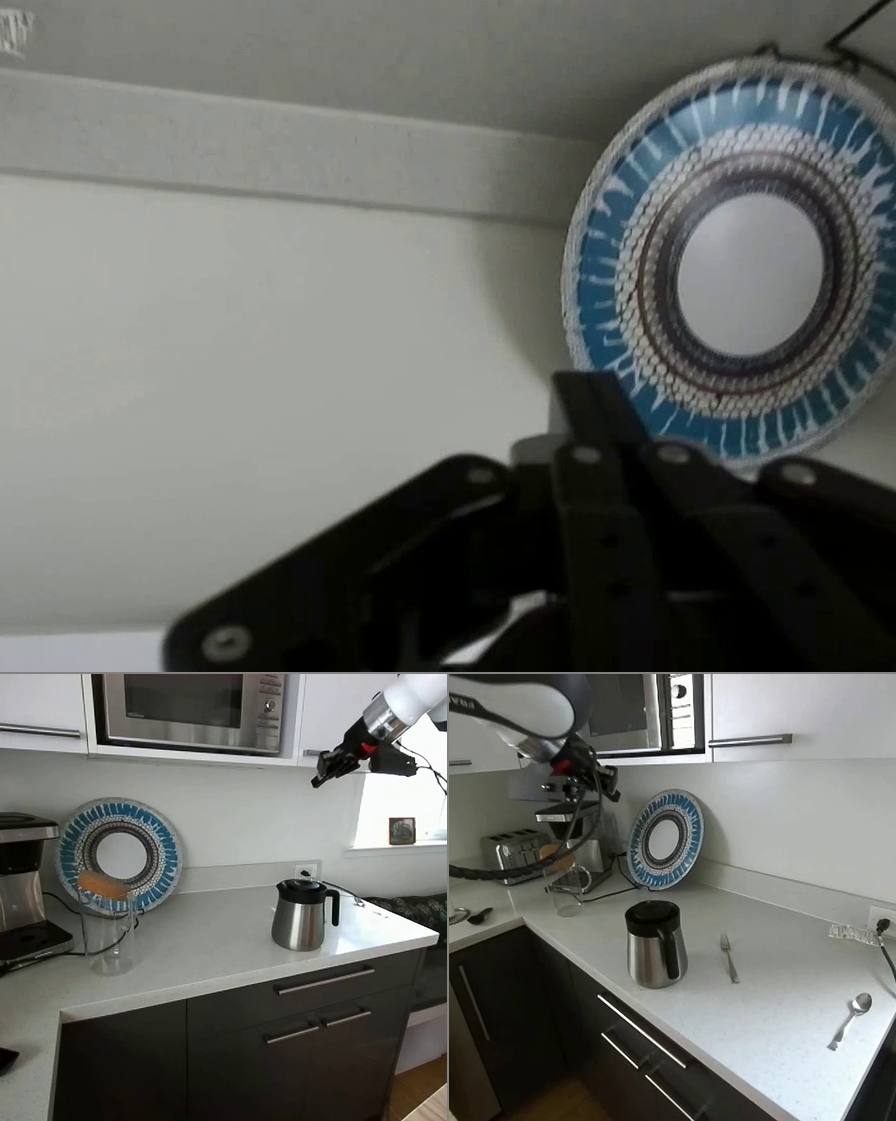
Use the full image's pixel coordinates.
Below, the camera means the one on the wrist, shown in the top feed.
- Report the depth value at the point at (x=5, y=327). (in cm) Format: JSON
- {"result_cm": 61.1}
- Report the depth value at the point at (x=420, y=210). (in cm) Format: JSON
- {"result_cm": 70.3}
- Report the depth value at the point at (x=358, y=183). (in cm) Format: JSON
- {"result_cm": 68.9}
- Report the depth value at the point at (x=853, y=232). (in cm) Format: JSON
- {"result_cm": 68.3}
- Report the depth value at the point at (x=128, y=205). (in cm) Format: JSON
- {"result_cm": 65.8}
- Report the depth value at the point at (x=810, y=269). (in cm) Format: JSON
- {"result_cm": 69.6}
